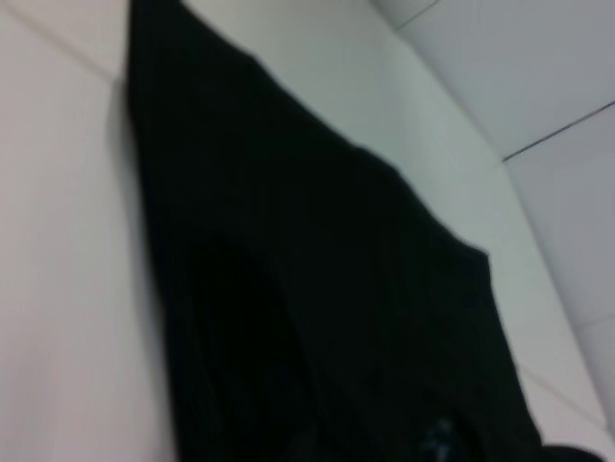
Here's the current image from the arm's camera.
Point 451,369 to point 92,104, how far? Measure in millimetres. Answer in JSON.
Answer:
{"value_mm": 352}
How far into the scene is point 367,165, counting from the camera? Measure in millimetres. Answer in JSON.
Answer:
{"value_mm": 553}
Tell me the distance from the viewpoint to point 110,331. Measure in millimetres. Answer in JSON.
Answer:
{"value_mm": 239}
